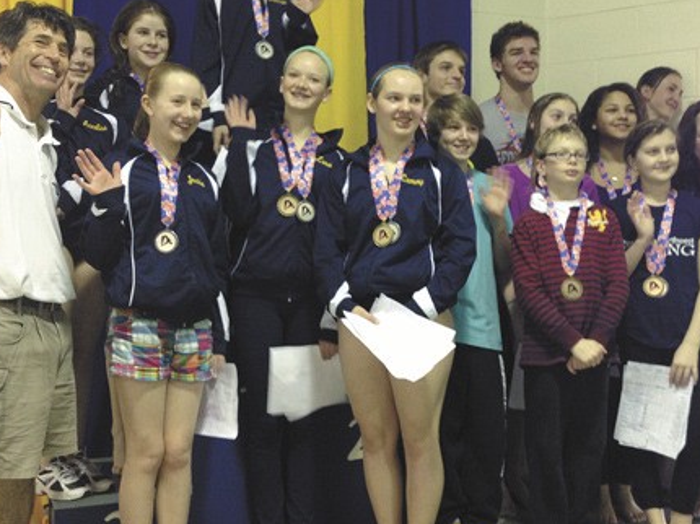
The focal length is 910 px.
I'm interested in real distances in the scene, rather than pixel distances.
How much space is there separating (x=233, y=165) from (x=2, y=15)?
2.50 ft

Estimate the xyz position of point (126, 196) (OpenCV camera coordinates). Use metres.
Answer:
(-0.62, -0.18, 2.54)

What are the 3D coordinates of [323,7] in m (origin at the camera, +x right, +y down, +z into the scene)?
(-0.12, -1.12, 4.02)

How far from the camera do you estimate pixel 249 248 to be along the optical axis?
2.83 meters

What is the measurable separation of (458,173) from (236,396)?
968 mm

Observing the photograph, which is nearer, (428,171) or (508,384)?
(428,171)

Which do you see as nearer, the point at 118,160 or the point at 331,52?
the point at 118,160

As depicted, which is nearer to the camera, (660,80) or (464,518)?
(464,518)

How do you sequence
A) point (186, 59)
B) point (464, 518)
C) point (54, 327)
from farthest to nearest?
point (186, 59)
point (464, 518)
point (54, 327)

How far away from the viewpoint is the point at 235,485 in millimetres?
3014

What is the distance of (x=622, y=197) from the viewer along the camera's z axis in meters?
3.12

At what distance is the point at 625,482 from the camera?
10.6 feet

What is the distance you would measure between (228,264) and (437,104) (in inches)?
34.8

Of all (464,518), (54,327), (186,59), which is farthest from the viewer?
(186,59)

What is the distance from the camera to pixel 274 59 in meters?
3.32

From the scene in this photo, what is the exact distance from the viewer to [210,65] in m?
3.28

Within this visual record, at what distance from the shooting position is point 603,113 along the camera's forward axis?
3.45 meters

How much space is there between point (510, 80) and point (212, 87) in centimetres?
133

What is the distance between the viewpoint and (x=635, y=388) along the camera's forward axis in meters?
2.97

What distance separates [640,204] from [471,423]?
0.92 meters

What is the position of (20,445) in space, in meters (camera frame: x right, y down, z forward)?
(-0.86, 0.48, 2.39)

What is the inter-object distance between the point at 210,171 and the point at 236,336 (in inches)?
20.7

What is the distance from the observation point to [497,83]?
4.51 metres
